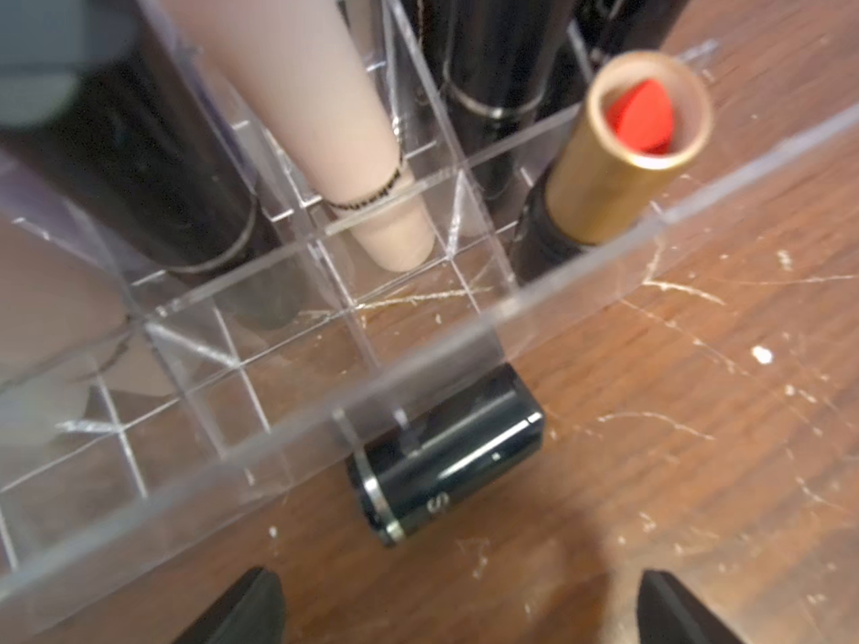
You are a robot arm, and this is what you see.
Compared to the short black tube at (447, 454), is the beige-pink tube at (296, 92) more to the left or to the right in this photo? Left.
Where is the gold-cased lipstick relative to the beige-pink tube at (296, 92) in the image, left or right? Right.
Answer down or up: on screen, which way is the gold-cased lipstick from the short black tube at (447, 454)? Up.
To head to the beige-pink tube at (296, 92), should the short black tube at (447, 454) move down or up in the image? Up.
